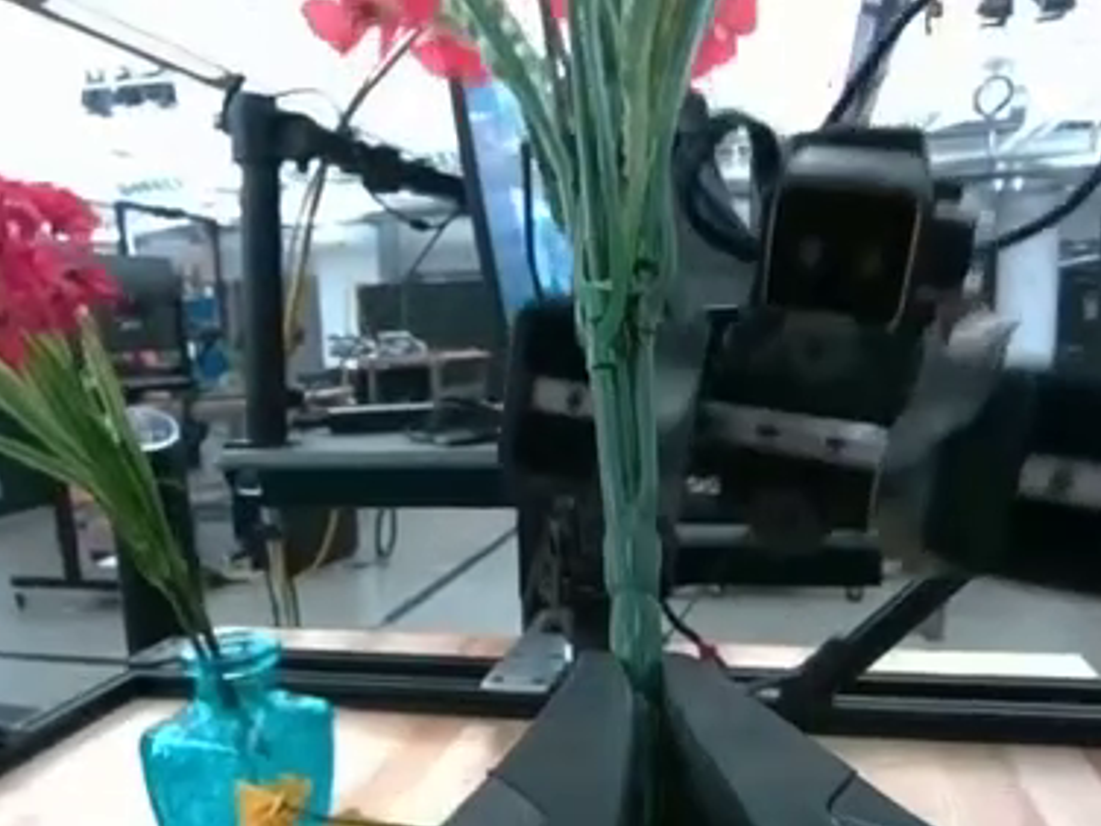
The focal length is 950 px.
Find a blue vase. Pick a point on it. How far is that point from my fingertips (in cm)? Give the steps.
Where the fingertips would meet: pixel (647, 695), depth ≈ 11.0 cm
Blue vase: pixel (253, 730), depth ≈ 43.2 cm
Ahead = object depth − fingertip depth = 43.2 − 11.0 = 32.2 cm
Right of the fingertips ≈ -15.0 cm
Down from the fingertips ≈ 7.3 cm
Distance = √(ahead² + right² + down²) = √(32.2² + (-15.0)² + 7.3²) = 36.3 cm
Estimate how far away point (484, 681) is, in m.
0.681
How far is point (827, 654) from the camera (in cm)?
62.1
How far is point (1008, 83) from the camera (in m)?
3.959
